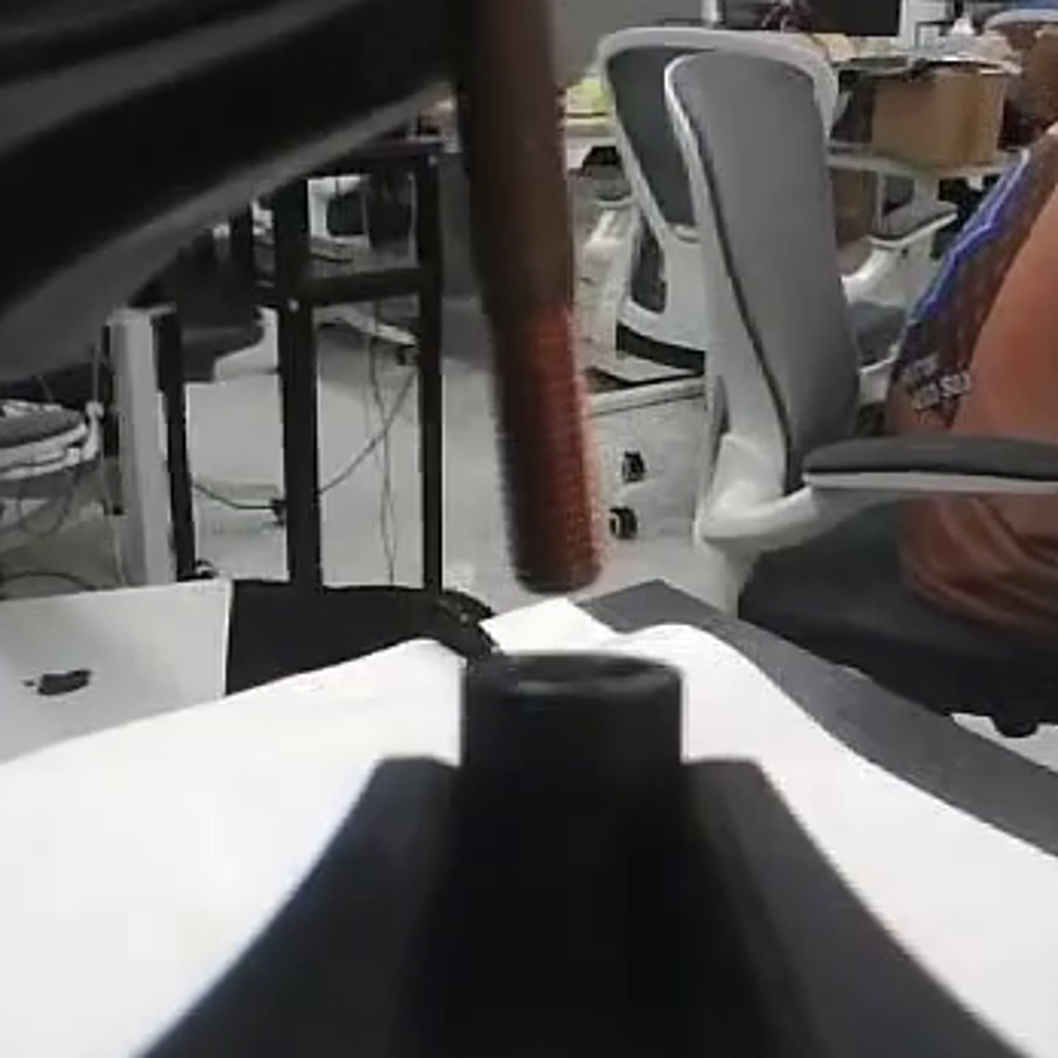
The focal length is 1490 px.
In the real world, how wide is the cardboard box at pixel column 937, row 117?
0.9 feet

